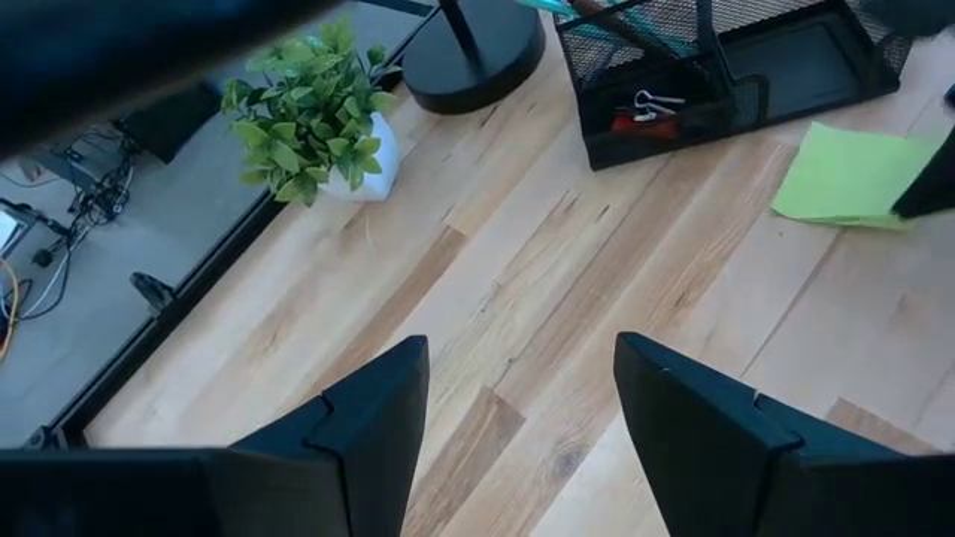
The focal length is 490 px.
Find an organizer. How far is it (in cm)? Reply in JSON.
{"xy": [767, 61], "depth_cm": 37.0}
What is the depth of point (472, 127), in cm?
47.0
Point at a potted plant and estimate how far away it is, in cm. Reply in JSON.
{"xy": [309, 126], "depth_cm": 38.8}
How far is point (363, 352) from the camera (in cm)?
39.3
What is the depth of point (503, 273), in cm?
37.7
